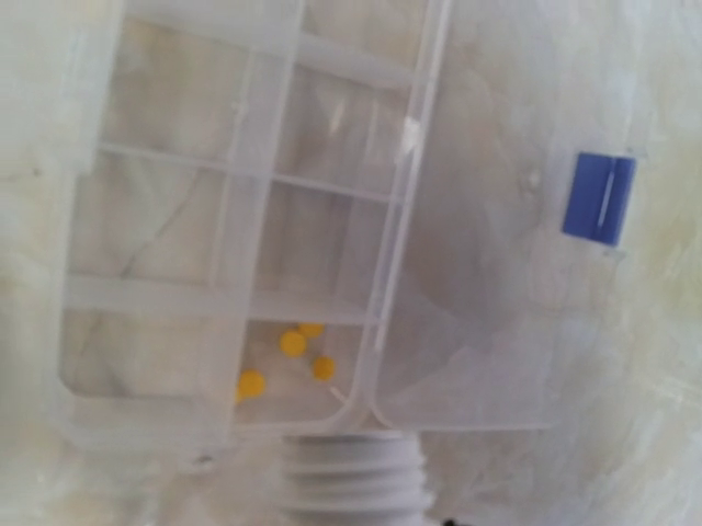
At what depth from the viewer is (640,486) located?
232 mm

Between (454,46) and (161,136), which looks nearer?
(161,136)

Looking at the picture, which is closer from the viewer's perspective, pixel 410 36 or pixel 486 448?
pixel 410 36

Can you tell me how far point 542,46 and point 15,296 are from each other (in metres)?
0.14

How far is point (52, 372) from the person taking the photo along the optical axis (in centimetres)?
9.9

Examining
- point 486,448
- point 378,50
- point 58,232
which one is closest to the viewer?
point 58,232

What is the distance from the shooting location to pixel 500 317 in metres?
0.16

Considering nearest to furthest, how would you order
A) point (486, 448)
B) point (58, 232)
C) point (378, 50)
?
point (58, 232) → point (378, 50) → point (486, 448)

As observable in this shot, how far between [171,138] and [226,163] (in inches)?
0.48

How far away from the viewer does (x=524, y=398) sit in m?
0.17

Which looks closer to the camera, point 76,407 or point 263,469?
point 76,407

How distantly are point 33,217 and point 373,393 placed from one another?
0.09 meters

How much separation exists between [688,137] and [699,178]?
0.02 meters

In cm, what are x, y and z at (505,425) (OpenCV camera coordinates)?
(5.0, 5.1, 17.0)

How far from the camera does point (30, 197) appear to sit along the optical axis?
0.303ft

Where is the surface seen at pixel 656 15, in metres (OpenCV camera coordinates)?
(0.109, -0.087, 0.172)

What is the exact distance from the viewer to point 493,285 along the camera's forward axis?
0.15 m

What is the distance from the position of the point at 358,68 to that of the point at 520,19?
0.06 m

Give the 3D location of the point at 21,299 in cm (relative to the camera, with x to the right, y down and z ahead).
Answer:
(-6.0, 0.7, 9.5)

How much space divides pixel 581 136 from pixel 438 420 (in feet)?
0.31

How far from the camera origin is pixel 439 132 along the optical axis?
134 millimetres

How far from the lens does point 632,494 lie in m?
0.23

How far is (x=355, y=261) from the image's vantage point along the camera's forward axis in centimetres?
12.9
